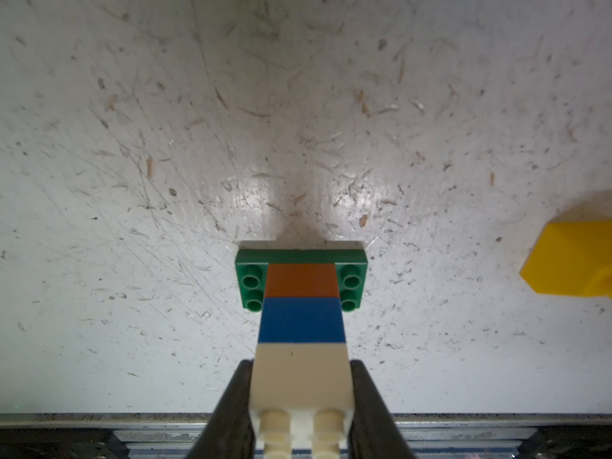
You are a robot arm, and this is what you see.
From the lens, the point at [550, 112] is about 9.4 centimeters away.
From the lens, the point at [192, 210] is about 11.4 centimeters away.
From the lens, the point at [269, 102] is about 9.0 centimeters away.
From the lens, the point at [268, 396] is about 7.3 centimeters away.
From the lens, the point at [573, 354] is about 18.1 centimeters away.
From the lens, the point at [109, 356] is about 17.6 centimeters away.
